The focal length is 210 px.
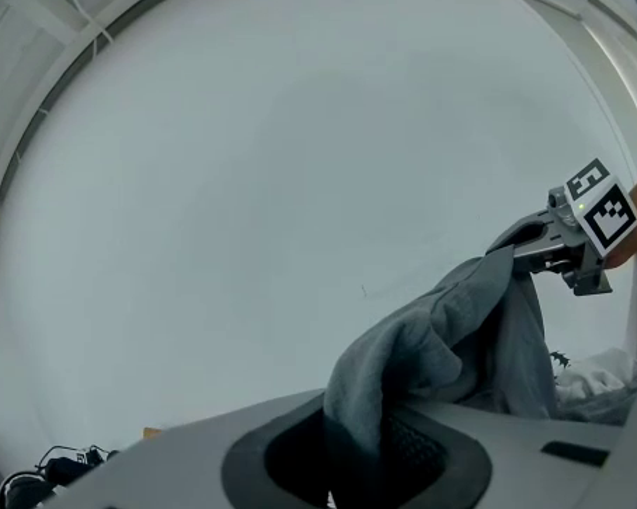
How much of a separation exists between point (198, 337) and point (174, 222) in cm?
25.5

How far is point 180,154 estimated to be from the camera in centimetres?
45.1

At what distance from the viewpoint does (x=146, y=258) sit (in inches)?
17.26

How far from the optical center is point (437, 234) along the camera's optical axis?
35.6cm

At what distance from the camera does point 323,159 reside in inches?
15.73

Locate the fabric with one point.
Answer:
(432,338)

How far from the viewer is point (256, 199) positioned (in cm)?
41.0

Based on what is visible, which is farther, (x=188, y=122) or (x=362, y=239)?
(x=188, y=122)

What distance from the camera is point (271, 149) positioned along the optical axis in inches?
16.45

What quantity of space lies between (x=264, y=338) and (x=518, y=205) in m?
0.59

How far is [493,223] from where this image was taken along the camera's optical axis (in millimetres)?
339

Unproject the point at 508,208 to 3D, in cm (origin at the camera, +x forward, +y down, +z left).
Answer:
(33.6, -10.7, -38.7)

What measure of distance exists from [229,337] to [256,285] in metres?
0.12

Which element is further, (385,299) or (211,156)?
(211,156)

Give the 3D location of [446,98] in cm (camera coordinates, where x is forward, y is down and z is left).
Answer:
(37.3, -36.1, -27.4)

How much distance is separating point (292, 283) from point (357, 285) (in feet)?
0.39

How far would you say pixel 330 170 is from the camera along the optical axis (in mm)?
395
